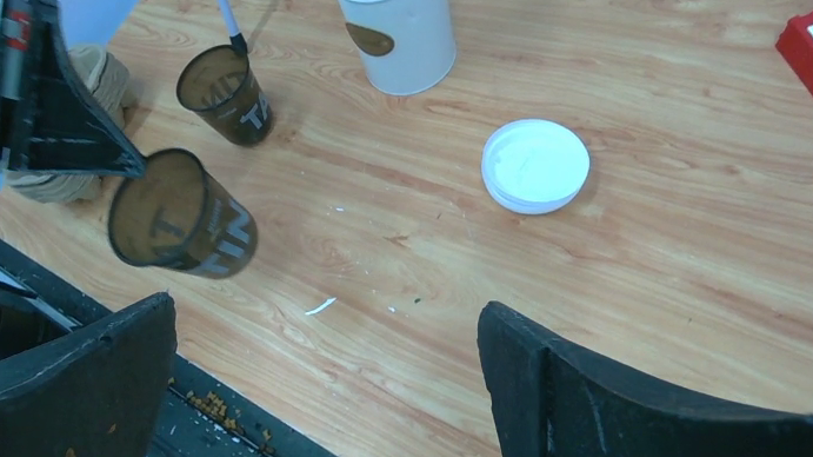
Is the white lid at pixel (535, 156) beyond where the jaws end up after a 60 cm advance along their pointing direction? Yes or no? no
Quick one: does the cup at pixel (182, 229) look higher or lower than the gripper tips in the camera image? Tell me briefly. In the camera image, the cup at pixel (182, 229) appears higher than the gripper tips.
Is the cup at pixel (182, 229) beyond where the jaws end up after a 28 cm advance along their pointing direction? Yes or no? no
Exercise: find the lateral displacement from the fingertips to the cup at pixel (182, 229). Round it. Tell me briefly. 11 cm left, roughly.
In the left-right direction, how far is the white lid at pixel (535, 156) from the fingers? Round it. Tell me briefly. Best guess: 18 cm right.
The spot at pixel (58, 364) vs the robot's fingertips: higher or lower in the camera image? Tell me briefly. In the camera image, the spot at pixel (58, 364) appears lower than the robot's fingertips.
